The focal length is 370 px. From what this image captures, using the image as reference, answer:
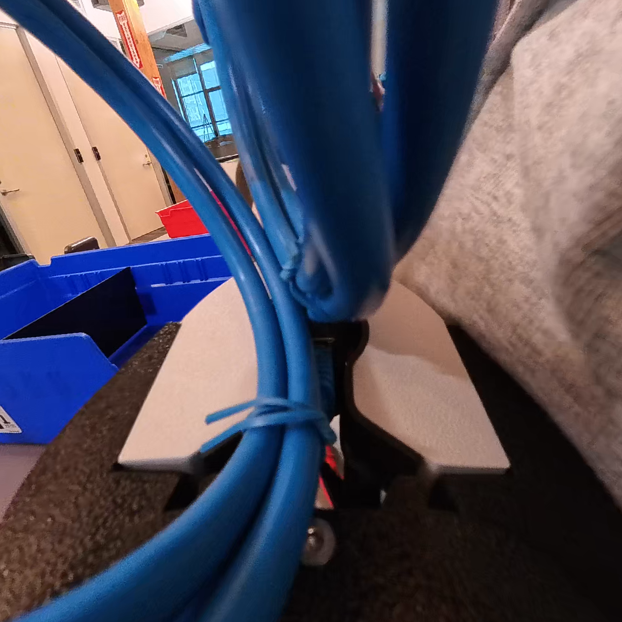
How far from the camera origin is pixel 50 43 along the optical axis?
6.9cm

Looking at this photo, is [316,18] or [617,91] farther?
[617,91]

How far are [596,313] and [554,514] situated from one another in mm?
33

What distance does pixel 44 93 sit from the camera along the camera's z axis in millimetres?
3767

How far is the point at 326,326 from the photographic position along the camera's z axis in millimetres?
87

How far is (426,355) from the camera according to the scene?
0.086 metres

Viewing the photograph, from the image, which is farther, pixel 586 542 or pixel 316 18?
pixel 586 542

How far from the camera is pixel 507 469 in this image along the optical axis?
2.54 inches

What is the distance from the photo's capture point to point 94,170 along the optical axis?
13.974ft

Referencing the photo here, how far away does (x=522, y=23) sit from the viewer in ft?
0.292

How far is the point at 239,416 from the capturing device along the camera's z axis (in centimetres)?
7.0

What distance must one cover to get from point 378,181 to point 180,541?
0.169 ft

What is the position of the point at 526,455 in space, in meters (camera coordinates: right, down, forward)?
(0.038, 0.025, 0.067)

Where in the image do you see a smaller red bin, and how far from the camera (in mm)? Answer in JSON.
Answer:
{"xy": [180, 223], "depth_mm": 649}

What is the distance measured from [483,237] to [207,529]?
0.087m

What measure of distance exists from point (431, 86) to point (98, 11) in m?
6.150

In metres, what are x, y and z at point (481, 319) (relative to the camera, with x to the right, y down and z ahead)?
(0.043, 0.002, 0.092)
